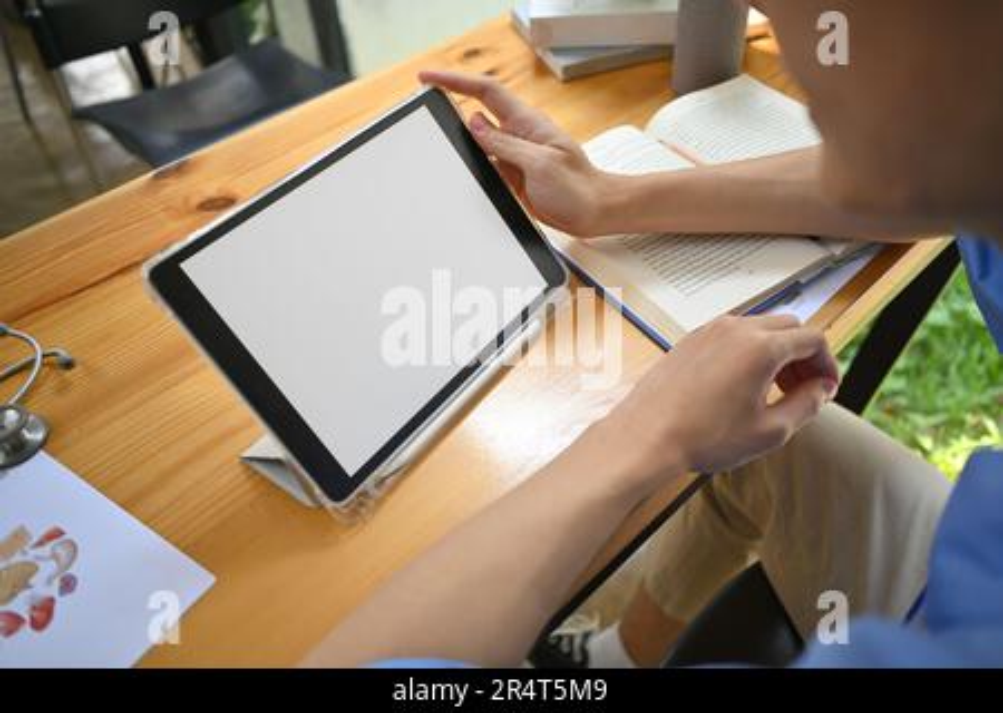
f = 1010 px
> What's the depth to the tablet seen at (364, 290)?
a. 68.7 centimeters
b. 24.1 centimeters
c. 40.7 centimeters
a
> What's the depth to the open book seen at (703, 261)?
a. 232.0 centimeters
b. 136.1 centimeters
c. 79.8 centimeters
c
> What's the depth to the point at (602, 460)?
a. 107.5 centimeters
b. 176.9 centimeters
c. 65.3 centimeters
c
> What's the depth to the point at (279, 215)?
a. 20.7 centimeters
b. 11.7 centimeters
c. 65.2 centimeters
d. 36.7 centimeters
c
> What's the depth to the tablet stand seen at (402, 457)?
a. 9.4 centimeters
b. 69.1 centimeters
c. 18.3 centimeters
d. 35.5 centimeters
b
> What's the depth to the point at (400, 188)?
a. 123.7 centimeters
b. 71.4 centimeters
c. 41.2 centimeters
b
